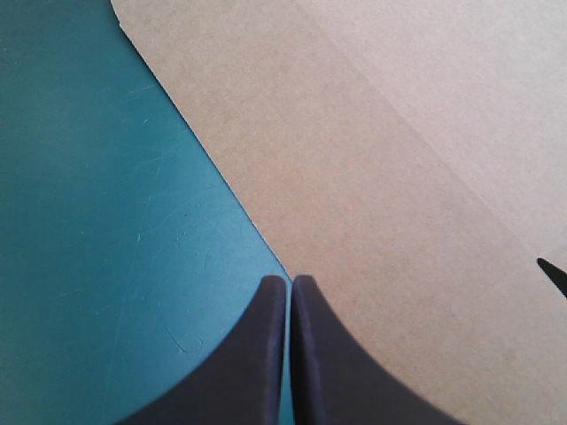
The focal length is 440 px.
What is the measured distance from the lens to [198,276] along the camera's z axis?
231 mm

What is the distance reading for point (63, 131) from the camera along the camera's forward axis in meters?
0.27

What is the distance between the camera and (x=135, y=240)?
24.0 centimetres

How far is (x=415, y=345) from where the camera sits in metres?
0.21

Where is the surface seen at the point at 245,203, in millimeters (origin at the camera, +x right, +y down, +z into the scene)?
(-21, 6, 245)

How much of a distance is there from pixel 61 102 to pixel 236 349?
250 mm

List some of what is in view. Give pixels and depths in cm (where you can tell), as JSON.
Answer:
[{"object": "dark slit", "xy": [551, 275]}, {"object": "teal-green cover", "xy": [107, 222], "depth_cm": 24.5}]

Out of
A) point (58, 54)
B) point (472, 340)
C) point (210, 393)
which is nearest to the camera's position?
point (210, 393)

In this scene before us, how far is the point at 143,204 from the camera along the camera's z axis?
0.25 meters

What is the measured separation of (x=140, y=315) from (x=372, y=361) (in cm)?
17.3

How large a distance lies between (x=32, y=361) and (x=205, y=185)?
12.2cm

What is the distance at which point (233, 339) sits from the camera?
8.5cm

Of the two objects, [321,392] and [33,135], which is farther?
[33,135]

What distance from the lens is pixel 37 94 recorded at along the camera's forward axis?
0.28 metres

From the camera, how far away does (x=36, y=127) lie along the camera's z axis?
26.9cm

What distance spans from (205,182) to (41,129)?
0.11 m

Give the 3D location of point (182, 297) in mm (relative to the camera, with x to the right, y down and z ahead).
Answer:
(-52, 54, 227)
